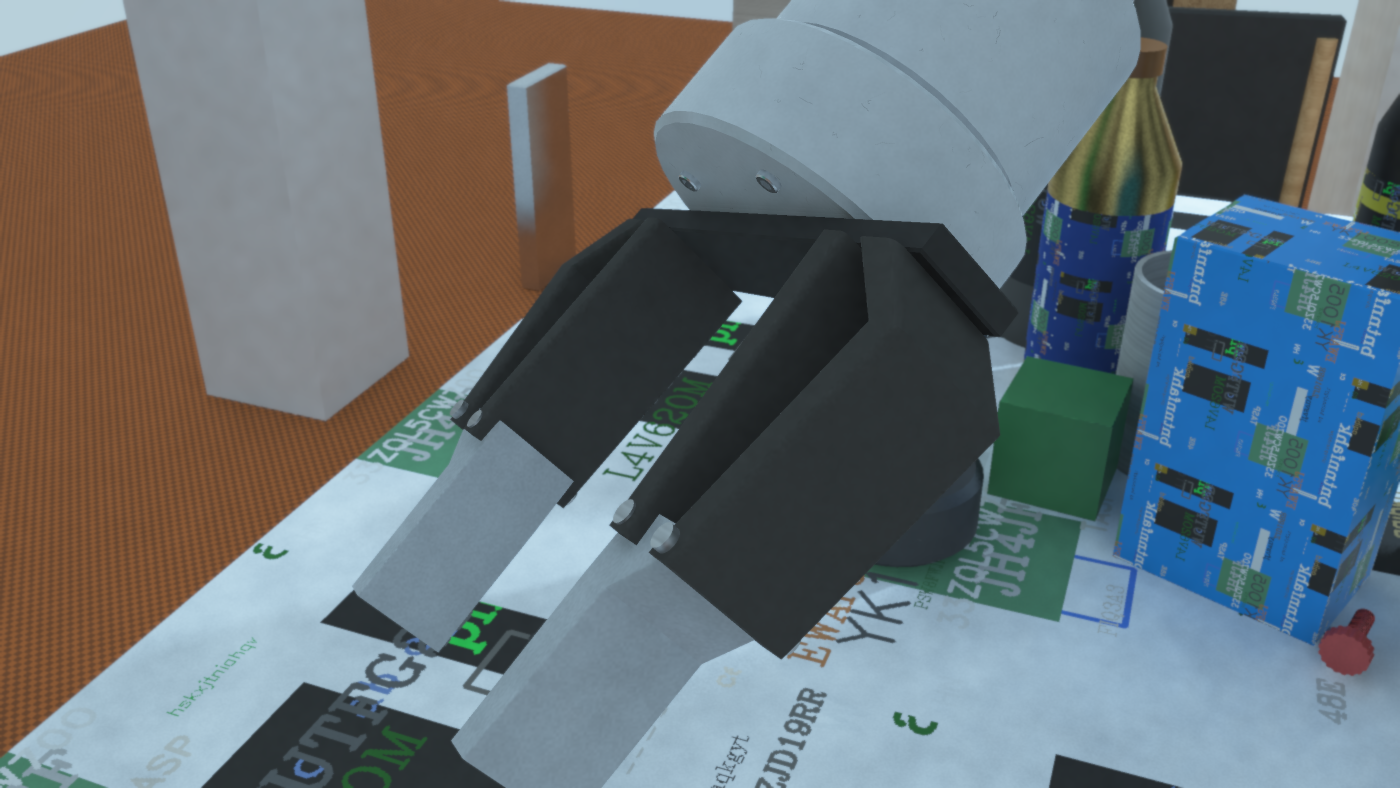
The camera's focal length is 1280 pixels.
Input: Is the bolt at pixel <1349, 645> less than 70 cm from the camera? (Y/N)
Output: Y.
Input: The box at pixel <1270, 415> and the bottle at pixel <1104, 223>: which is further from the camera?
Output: That would be the bottle.
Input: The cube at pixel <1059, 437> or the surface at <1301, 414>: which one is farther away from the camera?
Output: My answer is the cube at pixel <1059, 437>.
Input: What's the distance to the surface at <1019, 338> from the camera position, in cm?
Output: It's 76.3 cm away.
